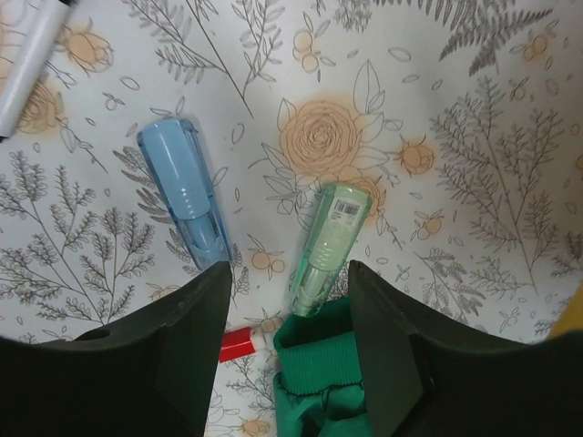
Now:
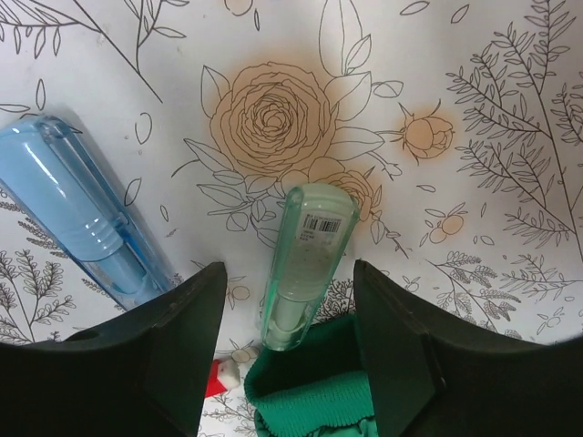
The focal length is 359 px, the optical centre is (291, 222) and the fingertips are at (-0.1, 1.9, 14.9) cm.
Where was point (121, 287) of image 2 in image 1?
[198, 244]
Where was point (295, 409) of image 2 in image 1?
[313, 360]
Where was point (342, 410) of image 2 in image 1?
[348, 366]
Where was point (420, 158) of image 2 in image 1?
[412, 173]
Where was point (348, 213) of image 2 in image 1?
[364, 203]
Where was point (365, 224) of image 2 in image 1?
[373, 218]
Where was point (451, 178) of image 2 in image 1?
[432, 190]
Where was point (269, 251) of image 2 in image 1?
[304, 233]
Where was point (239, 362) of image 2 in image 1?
[265, 332]
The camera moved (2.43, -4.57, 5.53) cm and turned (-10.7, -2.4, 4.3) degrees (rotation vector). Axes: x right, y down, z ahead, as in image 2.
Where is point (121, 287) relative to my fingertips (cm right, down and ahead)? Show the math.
Match in image 1: (198, 244)
Lens distortion: small
Without the rotation = (198, 244) rotated by (10.7, 2.4, -4.3) degrees = (213, 183)
Shift in y = 183 - 287 = -104 px
Pixels from centre = 183 - 222 = -39 px
Depth = (focal length * move down - pixels from centre * move ahead) / shift = (359 * (-4.57) - (-39) * 5.53) / (-104) = (-1640.63 - (-215.67)) / (-104) = -1424.96 / (-104) = 13.7 cm
Right of the camera = (x - centre x) * depth / focal length = (121 - 291) * 13.7 / 359 = -6.5 cm
Down from the camera = (y - centre y) * depth / focal length = (287 - 222) * 13.7 / 359 = 2.5 cm
Offset = (right, down, depth) - fingertips = (-6.5, 2.5, 13.7) - (-0.1, 1.9, 14.9) = (-6.4, 0.6, -1.2) cm
If I closed now, would that point be between the fingertips? no
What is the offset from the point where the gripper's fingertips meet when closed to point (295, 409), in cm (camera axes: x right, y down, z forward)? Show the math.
Match in image 1: (313, 360)
Lens distortion: small
Without the rotation = (313, 360) rotated by (10.7, 2.4, -4.3) degrees = (334, 285)
Shift in y = 285 - 409 = -124 px
Pixels from centre = 285 - 222 = 63 px
Depth = (focal length * move down - pixels from centre * move ahead) / shift = (359 * (-4.57) - 63 * 5.53) / (-124) = (-1640.63 - 348.39) / (-124) = -1989.02 / (-124) = 16.0 cm
Right of the camera = (x - centre x) * depth / focal length = (295 - 291) * 16.0 / 359 = 0.2 cm
Down from the camera = (y - centre y) * depth / focal length = (409 - 222) * 16.0 / 359 = 8.3 cm
Offset = (right, down, depth) - fingertips = (0.2, 8.3, 16.0) - (-0.1, 1.9, 14.9) = (0.3, 6.4, 1.1) cm
If I closed now, would that point be between the fingertips? no
